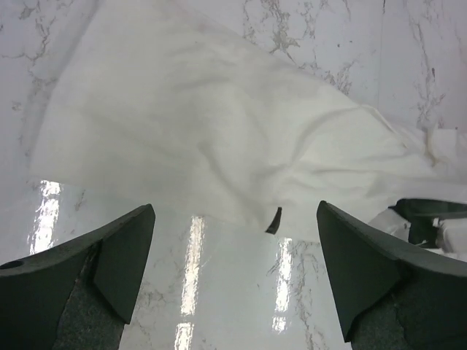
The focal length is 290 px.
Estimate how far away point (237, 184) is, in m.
0.27
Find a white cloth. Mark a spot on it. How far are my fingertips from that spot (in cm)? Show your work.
Where the fingertips would meet: at (234, 211), depth ≈ 14.9 cm
White cloth: at (171, 112), depth ≈ 24.8 cm
Ahead = object depth - fingertip depth = 24.8 - 14.9 = 9.9 cm
Right of the fingertips ≈ -5.6 cm
Down from the fingertips ≈ -7.4 cm
Straight-line distance = sqrt(ahead^2 + right^2 + down^2) = sqrt(9.9^2 + (-5.6)^2 + (-7.4)^2) = 13.6 cm
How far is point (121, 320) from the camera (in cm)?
10.7
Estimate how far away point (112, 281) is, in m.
0.10
